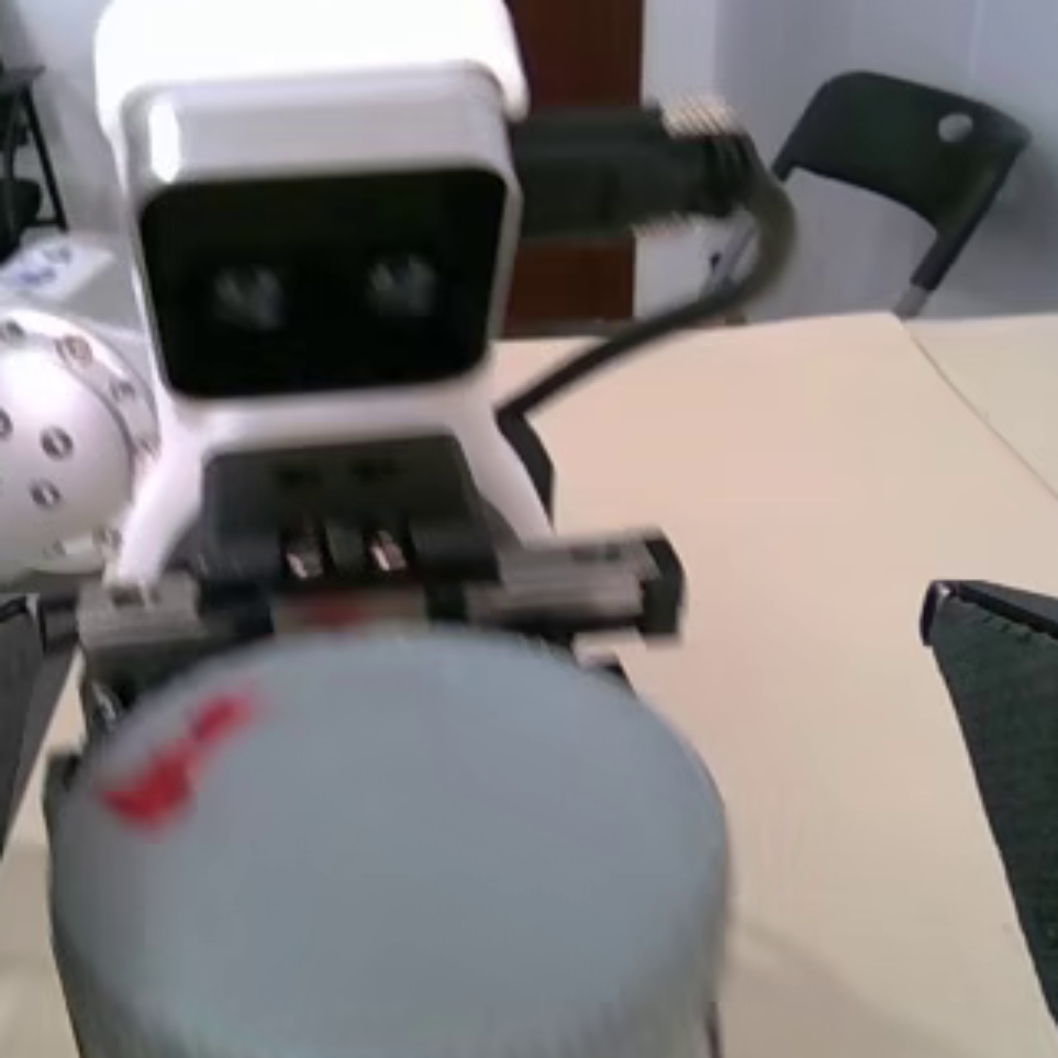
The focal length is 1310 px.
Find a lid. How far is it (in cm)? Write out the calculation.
Position in the image: (380, 805)
Edges: (54, 894), (726, 894)
Apparent size = 726 - 54 = 672 px
Real size ≈ 4.5 cm
Distance from the camera = focal length × real size / apparent size = 1310 × 4.5 / 672 = 8.8 cm
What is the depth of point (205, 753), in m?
0.095
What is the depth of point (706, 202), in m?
0.174
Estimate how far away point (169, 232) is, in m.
0.140
